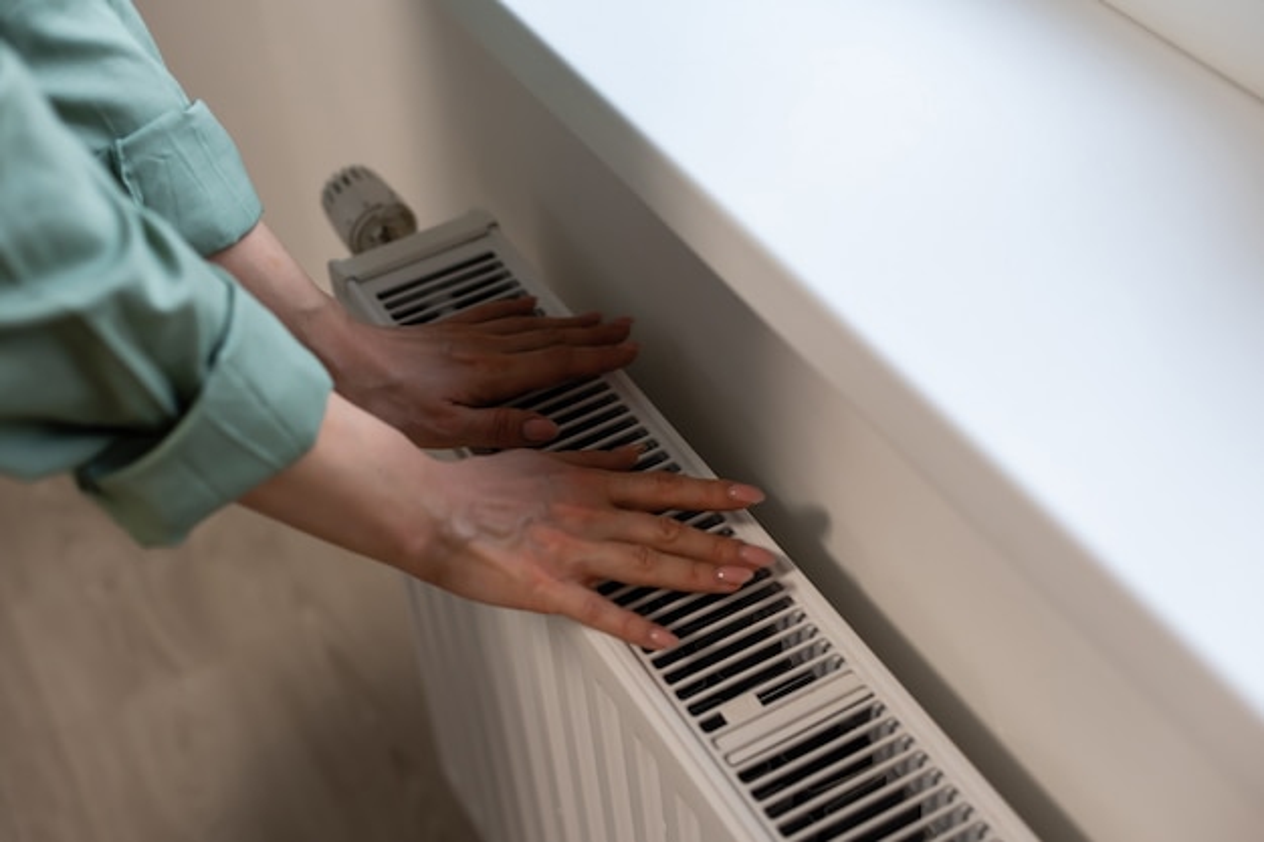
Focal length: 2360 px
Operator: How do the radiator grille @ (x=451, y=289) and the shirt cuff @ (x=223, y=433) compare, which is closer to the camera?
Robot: The shirt cuff.
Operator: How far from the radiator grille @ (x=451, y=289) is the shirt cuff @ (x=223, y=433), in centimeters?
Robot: 40.5cm.
